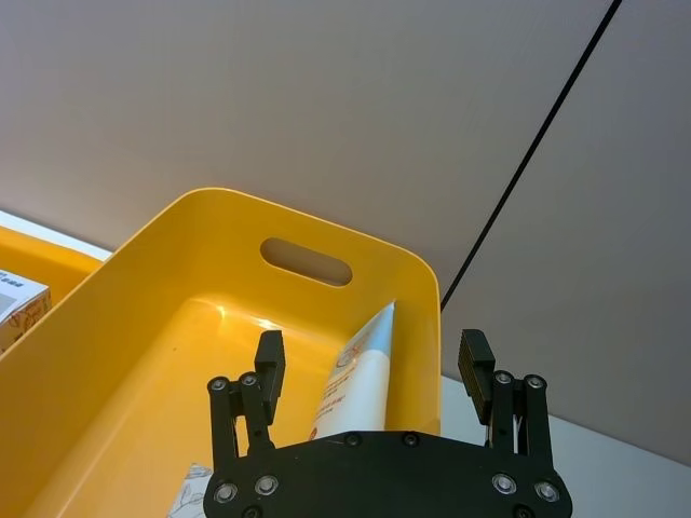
Question: If I'm looking through this camera, how far away is the point at <537, 356>? Measure in mm. Digits only.
Answer: 368

Question: what depth is the point at <380, 90> at
Measure in mm. Digits only.
Answer: 271

Question: Guess how far the point at <57, 124> is from the lens. Measure in mm. Digits only.
Answer: 343

Question: Find which of the point at <432, 230> and the point at <444, 131> lies farther from the camera.
Answer: point at <432, 230>

